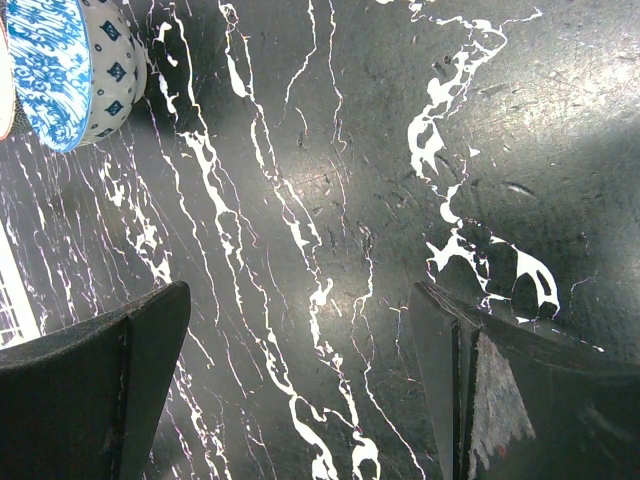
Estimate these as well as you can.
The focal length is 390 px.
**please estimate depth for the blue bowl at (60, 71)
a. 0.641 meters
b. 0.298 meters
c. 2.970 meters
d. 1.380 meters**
b. 0.298 meters

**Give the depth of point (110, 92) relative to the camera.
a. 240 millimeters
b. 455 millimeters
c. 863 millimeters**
a. 240 millimeters

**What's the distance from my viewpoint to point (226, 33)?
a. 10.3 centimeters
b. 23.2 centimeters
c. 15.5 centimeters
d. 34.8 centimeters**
b. 23.2 centimeters

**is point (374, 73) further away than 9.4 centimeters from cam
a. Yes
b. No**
a. Yes

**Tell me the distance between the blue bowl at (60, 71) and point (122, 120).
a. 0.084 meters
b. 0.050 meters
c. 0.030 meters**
a. 0.084 meters

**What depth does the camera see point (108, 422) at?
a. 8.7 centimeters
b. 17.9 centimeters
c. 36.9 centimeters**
a. 8.7 centimeters

